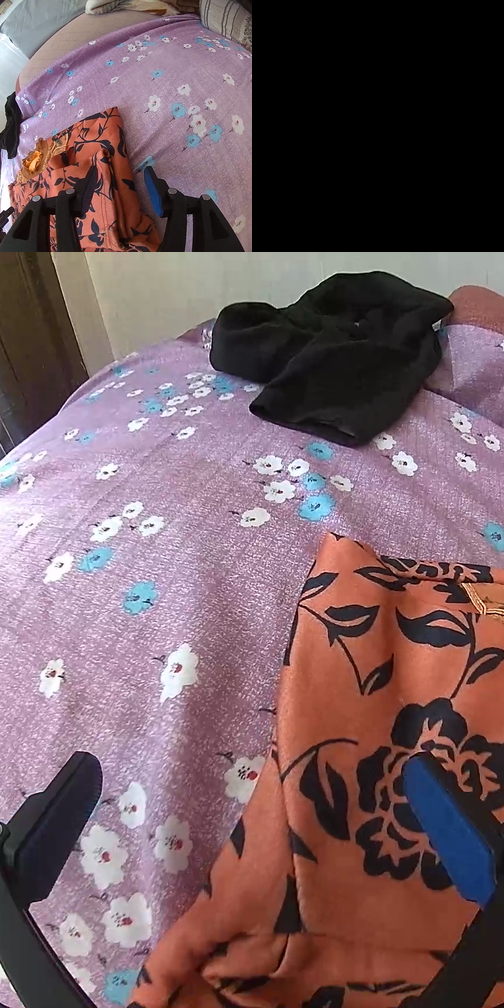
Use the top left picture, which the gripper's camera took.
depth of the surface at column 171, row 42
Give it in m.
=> 0.242 m
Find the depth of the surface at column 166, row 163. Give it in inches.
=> 5.0 in
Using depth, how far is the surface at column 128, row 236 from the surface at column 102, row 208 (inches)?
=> 1.7 in
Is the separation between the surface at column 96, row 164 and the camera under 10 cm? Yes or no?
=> No
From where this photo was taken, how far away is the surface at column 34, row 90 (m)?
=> 0.346 m
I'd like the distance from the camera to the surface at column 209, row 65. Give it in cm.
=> 15.8 cm
